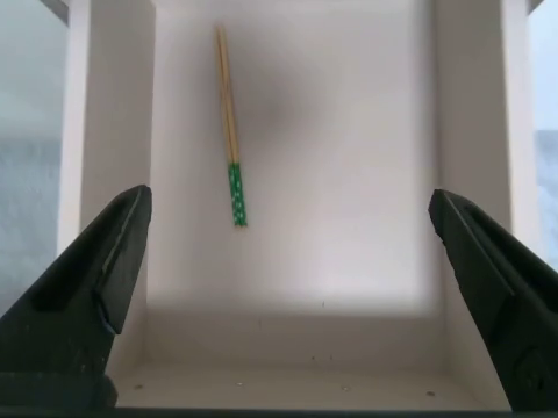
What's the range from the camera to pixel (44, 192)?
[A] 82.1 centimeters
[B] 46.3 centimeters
A

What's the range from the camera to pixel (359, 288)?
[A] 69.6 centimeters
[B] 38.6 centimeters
B

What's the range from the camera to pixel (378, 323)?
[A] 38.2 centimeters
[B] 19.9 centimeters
A

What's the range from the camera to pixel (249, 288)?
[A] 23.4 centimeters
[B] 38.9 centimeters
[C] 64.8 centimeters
B

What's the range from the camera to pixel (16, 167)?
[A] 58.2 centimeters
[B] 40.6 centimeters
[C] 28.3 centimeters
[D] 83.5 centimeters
D

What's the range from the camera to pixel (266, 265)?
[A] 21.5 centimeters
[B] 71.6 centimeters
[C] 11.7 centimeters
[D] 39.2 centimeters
D

